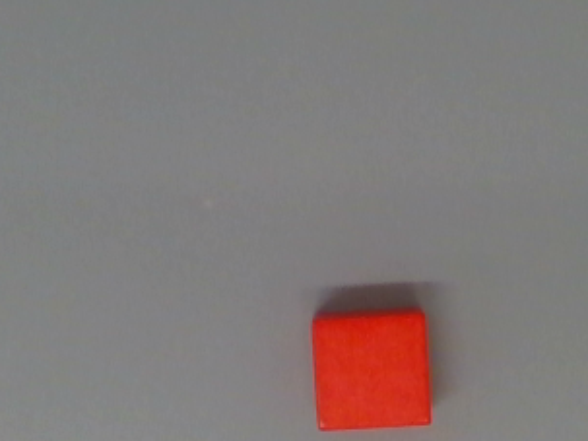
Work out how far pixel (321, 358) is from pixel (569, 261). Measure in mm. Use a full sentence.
Pixel (321, 358) and pixel (569, 261) are 107 mm apart.

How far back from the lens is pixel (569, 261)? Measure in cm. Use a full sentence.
The camera sees pixel (569, 261) at a depth of 47.1 cm.

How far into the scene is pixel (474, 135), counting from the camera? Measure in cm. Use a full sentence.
Looking through the camera, pixel (474, 135) is about 46.9 cm away.

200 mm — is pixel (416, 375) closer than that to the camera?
No

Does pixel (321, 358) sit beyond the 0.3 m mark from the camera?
Yes

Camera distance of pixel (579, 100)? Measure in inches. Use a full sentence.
From the viewpoint of this photo, pixel (579, 100) is 18.4 in away.

